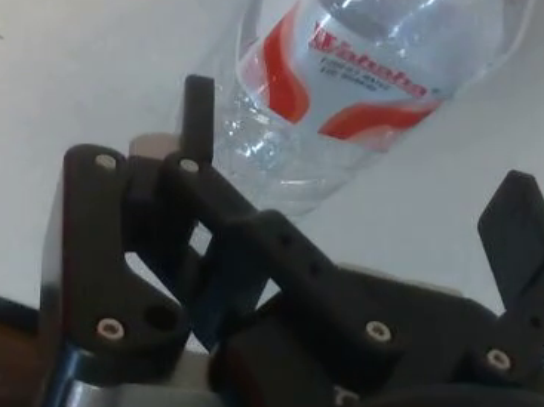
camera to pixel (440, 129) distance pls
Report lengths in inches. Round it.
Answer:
15 in
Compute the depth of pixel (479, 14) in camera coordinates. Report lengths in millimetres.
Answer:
242 mm
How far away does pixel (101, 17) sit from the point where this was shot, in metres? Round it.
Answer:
0.34 m
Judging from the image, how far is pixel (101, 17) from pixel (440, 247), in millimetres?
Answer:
244 mm
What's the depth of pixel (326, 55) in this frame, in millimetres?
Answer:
260 mm
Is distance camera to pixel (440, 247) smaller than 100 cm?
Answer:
yes
